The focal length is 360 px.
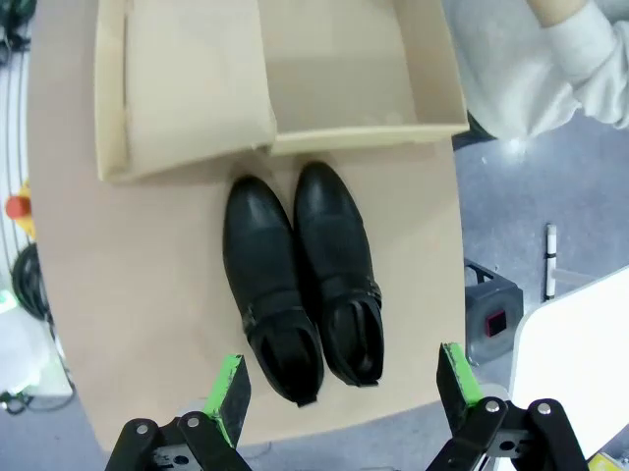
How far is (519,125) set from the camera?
53.2cm

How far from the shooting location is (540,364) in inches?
20.92

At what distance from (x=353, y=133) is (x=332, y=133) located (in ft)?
0.07

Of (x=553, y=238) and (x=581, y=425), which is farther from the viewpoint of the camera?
(x=553, y=238)

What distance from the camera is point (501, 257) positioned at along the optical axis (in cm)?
150.3

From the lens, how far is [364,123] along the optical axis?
1.453 feet

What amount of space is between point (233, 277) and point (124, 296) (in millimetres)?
160

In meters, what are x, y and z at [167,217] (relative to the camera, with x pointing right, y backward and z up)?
(-0.180, -0.416, 0.035)

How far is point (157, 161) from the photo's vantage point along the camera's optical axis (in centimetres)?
37.9

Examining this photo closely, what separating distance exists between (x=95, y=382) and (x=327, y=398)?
34.0cm

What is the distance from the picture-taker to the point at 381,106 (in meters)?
0.44

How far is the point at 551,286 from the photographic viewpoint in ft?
5.05

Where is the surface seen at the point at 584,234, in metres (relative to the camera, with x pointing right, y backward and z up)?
(1.534, -1.599, 0.063)

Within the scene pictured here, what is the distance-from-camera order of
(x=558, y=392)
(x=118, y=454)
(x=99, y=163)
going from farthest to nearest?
(x=558, y=392) > (x=99, y=163) > (x=118, y=454)

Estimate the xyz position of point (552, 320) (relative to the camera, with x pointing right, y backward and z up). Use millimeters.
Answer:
(427, -523, -134)

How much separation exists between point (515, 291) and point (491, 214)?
0.51 meters

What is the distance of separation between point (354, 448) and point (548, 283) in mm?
1278

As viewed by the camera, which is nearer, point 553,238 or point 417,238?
point 417,238

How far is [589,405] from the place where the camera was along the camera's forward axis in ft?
1.97

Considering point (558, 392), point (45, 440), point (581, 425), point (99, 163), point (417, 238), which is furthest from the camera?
point (45, 440)

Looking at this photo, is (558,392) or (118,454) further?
(558,392)

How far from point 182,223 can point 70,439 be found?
1.71 meters

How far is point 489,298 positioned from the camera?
1050mm
